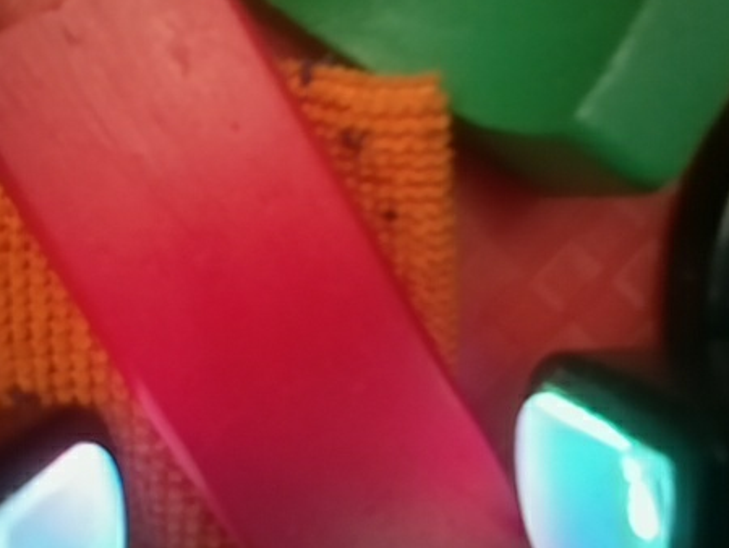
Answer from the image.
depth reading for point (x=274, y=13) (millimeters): 58
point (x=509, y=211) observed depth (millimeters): 74
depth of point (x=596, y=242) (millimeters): 75
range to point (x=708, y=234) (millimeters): 66
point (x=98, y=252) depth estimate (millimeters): 48
